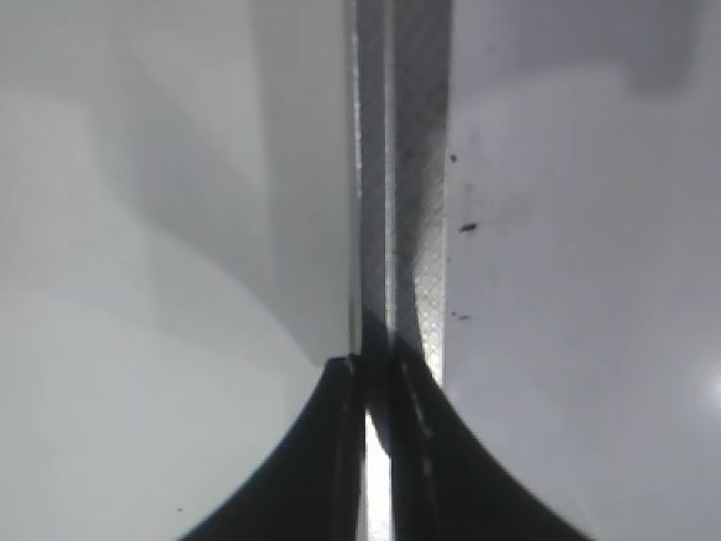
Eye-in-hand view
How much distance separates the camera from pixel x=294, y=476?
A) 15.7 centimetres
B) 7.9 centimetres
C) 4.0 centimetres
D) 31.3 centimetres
B) 7.9 centimetres
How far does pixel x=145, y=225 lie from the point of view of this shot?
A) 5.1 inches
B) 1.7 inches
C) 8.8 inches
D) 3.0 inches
A) 5.1 inches
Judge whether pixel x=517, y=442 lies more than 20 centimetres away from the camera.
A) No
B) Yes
A) No
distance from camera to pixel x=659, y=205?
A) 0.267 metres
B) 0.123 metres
B) 0.123 metres
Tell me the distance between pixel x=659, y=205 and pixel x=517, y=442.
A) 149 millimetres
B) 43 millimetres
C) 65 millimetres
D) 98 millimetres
C) 65 millimetres
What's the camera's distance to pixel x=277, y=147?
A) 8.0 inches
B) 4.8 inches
B) 4.8 inches
